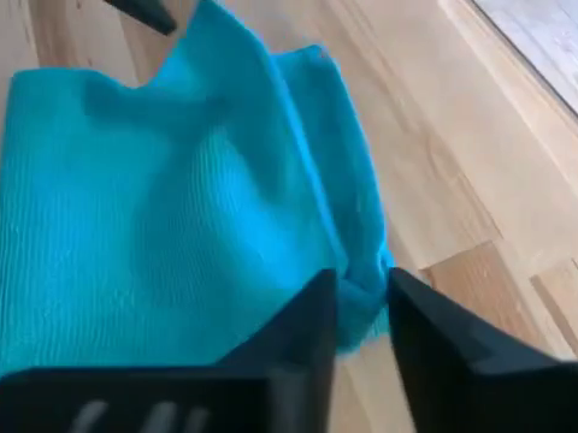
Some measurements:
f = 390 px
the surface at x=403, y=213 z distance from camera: 17.5cm.
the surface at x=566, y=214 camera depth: 17.2cm.
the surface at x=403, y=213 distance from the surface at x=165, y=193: 10.6cm.
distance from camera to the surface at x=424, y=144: 18.9cm.
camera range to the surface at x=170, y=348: 15.1cm.
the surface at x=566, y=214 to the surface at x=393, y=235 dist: 8.5cm.
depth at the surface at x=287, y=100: 18.2cm.
